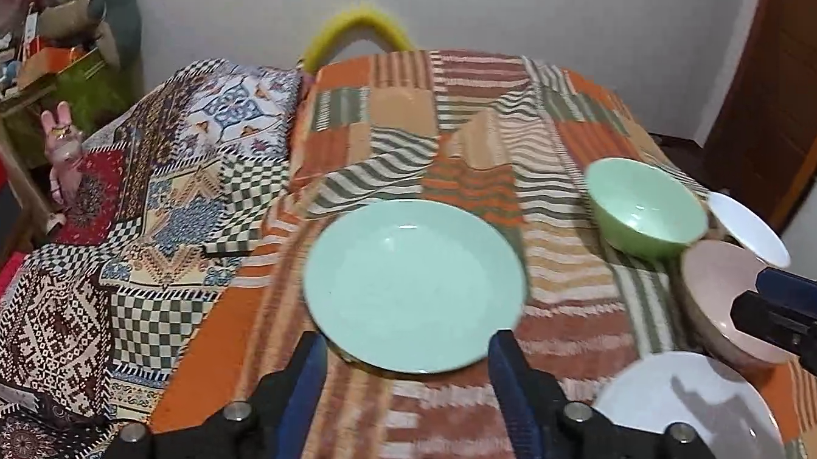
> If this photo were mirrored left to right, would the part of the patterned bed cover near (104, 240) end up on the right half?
Yes.
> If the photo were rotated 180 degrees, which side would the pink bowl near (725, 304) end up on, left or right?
Left.
